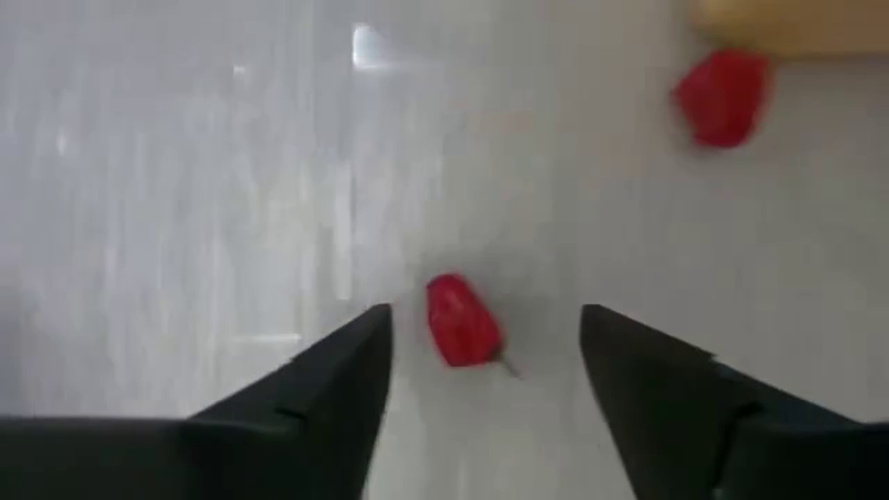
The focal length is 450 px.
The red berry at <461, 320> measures 2.5 cm across.
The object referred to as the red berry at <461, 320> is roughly 3.6 cm long.
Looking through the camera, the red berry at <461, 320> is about 16.2 cm away.
